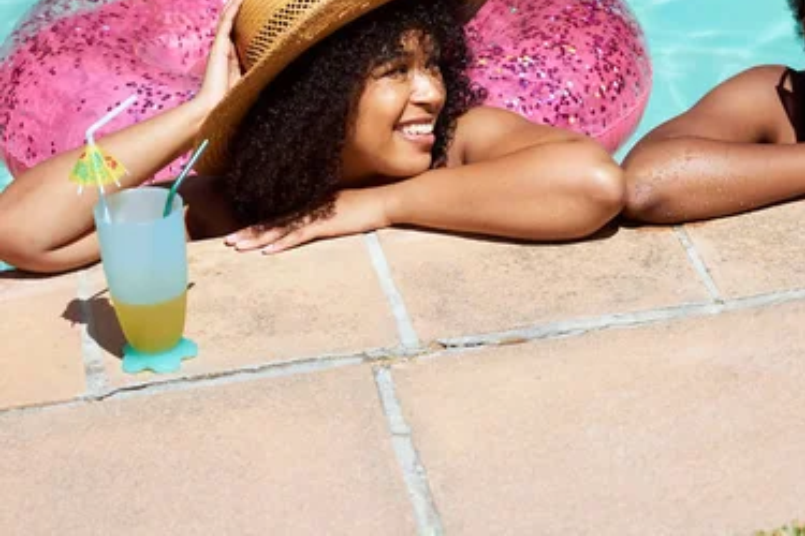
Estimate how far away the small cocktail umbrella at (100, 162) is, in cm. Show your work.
Opposite edges: (138, 95), (102, 205)
Physical size ≈ 21.6 cm
Size in pixels = √((138 - 102)² + (205 - 95)²) = 116 px
Focal length ≈ 1880 px
Distance = focal length × physical size / size in pixels = 1880 × 21.6 / 116 = 350.1 cm
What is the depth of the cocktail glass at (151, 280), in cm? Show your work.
Opposite edges: (134, 187), (161, 373)
Physical size ≈ 36.6 cm
Size in pixels = √((161 - 134)² + (373 - 187)²) = 188 px
Distance = focal length × physical size / size in pixels = 1880 × 36.6 / 188 = 366.0 cm
